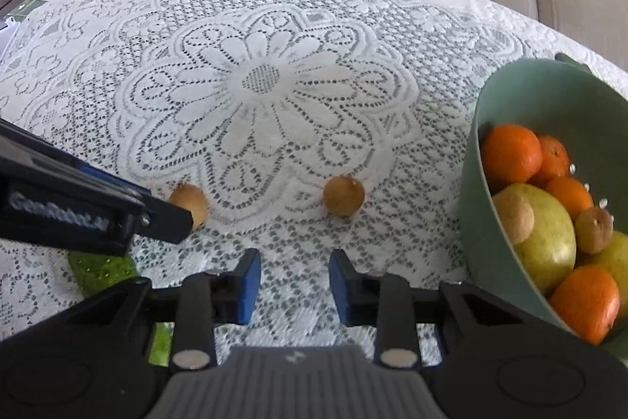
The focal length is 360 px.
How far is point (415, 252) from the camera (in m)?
0.210
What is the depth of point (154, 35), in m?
0.338
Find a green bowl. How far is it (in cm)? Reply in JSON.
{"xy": [559, 99], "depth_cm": 20.3}
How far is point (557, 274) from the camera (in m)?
0.143
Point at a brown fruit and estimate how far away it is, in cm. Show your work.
Position in the image: (342, 193)
Endpoints: (322, 196), (365, 196)
Apparent size = 365 − 322 = 43 px
Physical size ≈ 2.6 cm
Distance = focal length × physical size ÷ apparent size = 360 × 2.6 ÷ 43 = 21.8 cm
